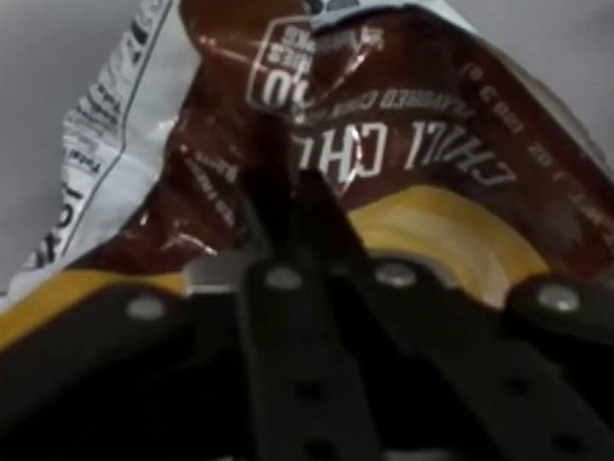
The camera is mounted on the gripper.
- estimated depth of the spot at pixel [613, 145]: 27.7 centimeters
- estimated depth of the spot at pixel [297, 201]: 15.3 centimeters
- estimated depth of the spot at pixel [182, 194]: 16.0 centimeters
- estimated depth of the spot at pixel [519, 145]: 16.7 centimeters
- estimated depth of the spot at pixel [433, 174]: 16.9 centimeters
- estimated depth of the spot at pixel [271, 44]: 15.4 centimeters
